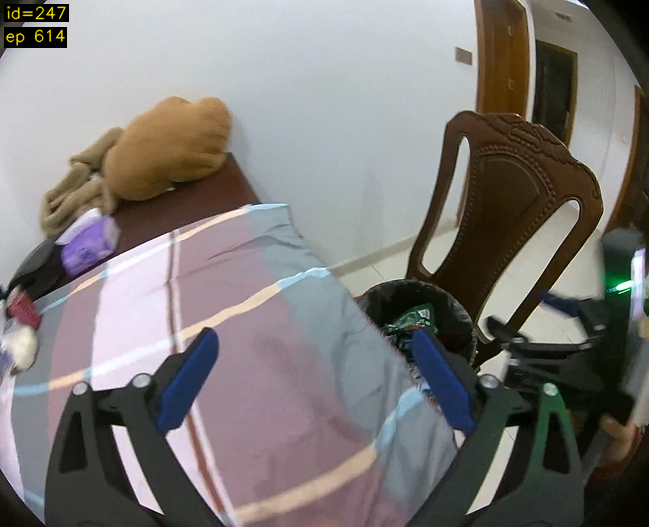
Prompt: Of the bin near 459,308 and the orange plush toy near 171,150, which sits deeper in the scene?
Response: orange plush toy

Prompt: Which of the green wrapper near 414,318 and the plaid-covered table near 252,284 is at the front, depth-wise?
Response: plaid-covered table

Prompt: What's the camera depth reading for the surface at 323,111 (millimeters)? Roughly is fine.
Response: 809

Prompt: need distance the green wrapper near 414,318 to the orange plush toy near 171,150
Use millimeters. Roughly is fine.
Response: 683

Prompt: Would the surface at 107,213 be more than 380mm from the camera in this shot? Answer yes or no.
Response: Yes.

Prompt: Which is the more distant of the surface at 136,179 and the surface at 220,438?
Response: surface at 136,179

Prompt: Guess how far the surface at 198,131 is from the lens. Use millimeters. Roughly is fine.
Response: 533

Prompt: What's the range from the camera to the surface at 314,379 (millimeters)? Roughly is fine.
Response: 204

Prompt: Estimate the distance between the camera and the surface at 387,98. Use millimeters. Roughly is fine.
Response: 859

